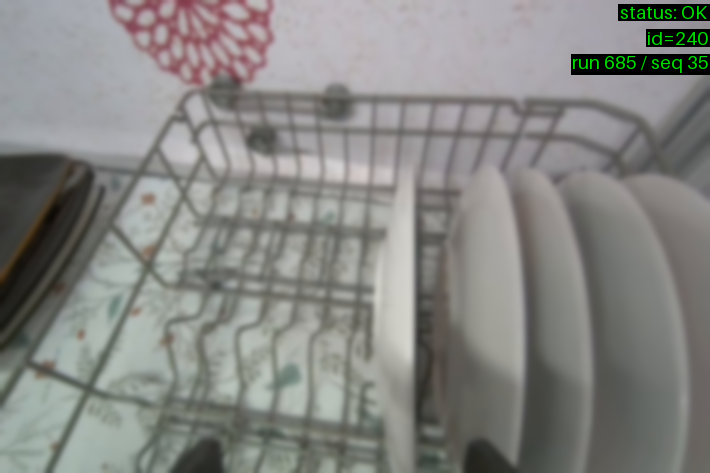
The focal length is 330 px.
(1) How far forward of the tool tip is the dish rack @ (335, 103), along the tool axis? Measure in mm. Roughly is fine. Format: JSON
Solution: {"answer_mm": 316}
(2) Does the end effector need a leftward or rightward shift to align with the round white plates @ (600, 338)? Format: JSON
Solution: {"answer": "right"}
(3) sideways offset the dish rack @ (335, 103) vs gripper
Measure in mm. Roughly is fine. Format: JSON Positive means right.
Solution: {"right_mm": -4}
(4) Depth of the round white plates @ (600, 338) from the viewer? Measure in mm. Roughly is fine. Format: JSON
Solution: {"answer_mm": 122}
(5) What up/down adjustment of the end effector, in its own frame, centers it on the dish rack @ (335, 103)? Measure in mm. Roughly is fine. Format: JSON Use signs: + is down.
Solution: {"down_mm": -75}
